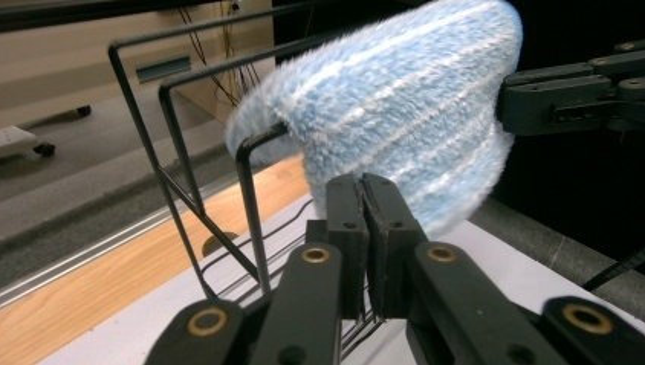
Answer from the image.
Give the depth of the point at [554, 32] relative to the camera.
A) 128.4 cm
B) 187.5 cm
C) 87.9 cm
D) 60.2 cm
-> C
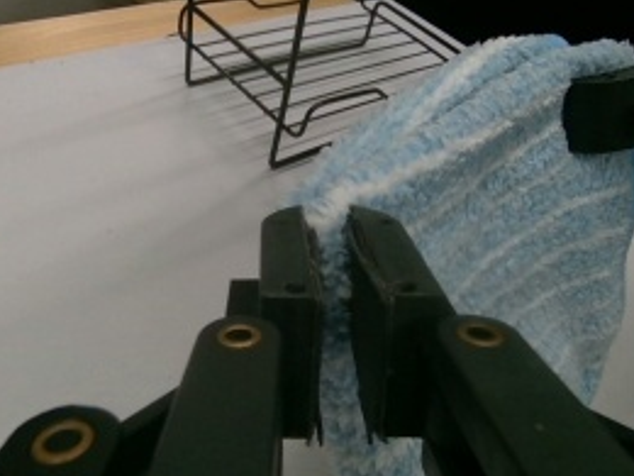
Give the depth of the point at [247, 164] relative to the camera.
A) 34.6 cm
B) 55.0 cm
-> A
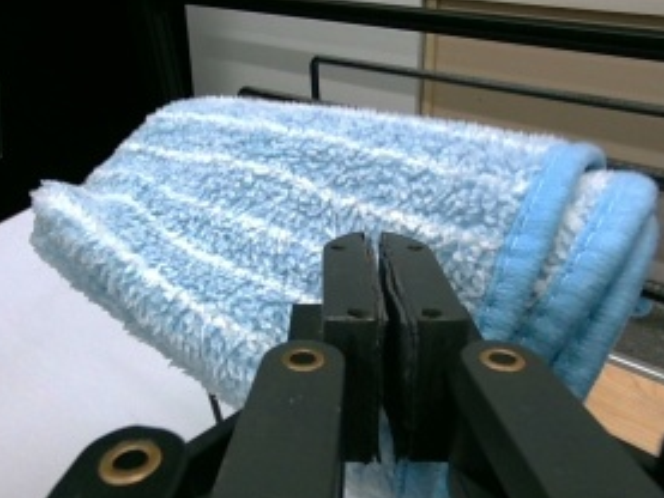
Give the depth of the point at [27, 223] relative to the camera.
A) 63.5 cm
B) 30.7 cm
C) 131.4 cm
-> A
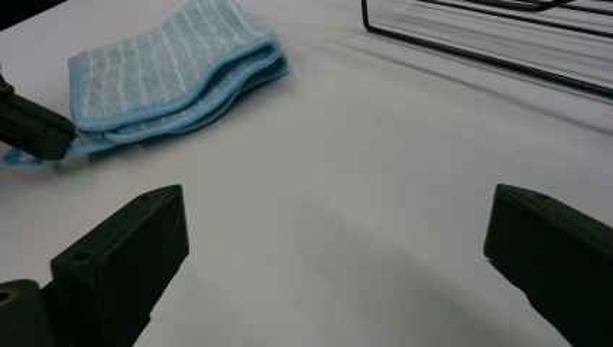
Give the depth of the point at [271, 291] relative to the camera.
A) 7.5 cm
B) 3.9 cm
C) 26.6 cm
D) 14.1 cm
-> D
